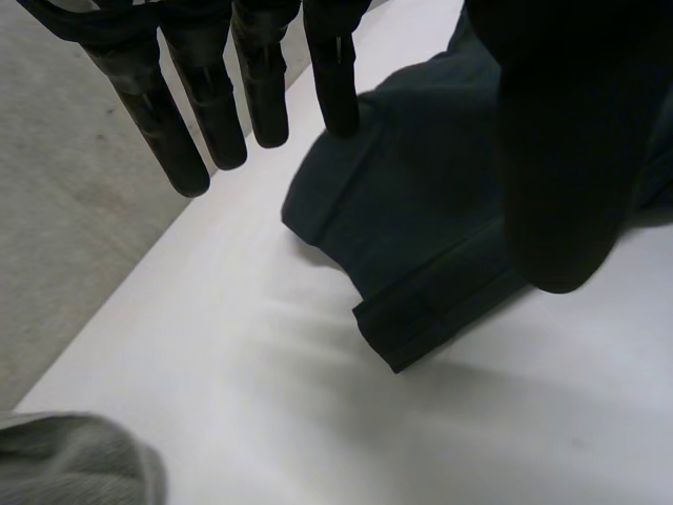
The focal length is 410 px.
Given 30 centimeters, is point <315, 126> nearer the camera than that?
No
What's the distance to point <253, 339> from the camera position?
Estimated at 29.5 centimeters.
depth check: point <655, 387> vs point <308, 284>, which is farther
That would be point <308, 284>.
